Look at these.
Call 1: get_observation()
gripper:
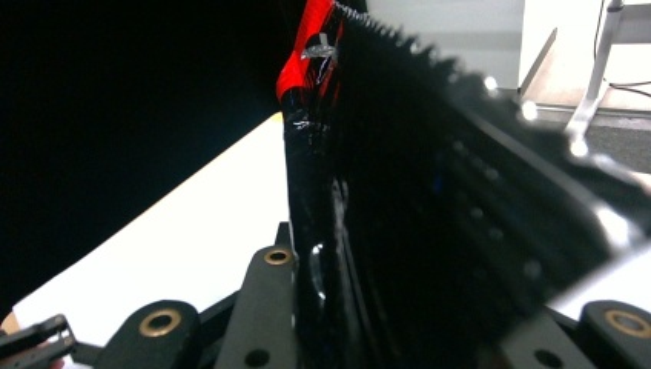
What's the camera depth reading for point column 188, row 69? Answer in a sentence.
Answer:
Seen from the camera, point column 188, row 69 lies at a depth of 4 ft.
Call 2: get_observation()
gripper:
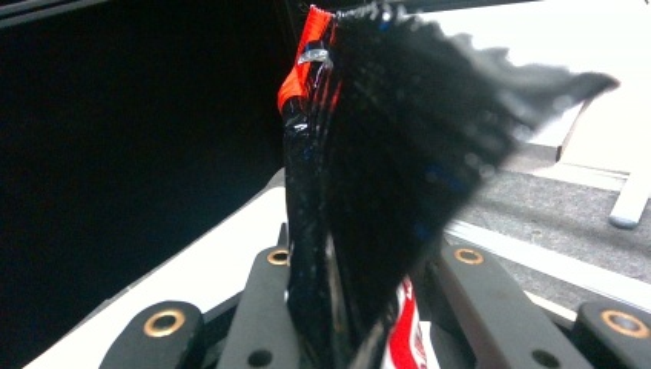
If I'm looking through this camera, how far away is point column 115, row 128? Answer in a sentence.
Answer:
From the look of it, point column 115, row 128 is 3 ft from the camera.
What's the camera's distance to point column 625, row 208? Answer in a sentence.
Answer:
From where the picture was taken, point column 625, row 208 is about 4 ft away.
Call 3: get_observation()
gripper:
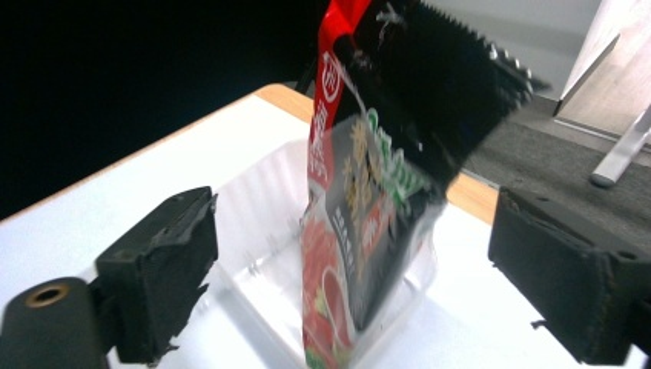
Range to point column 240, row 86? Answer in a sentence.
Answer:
The depth of point column 240, row 86 is 4 ft.
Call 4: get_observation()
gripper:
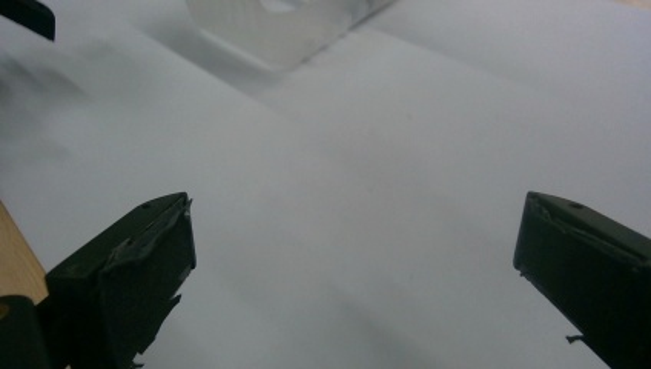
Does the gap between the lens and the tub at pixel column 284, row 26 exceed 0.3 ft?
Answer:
Yes
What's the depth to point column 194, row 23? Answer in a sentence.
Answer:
From the lens, point column 194, row 23 is about 1 ft away.
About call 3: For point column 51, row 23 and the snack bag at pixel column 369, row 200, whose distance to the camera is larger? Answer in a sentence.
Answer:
Comparing point column 51, row 23 with the snack bag at pixel column 369, row 200, the object at greater depth is point column 51, row 23.
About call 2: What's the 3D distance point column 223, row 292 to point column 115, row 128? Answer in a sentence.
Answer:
Point column 115, row 128 lies at a distance from point column 223, row 292 of about 3 ft.
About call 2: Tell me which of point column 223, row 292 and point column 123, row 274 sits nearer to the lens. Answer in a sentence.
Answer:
Looking at point column 223, row 292 and point column 123, row 274, what sits nearer the lens is point column 223, row 292.
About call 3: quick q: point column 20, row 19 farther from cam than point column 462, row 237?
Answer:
Yes
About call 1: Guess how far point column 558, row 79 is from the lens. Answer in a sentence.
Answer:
The photo places point column 558, row 79 at a depth of 5 ft.
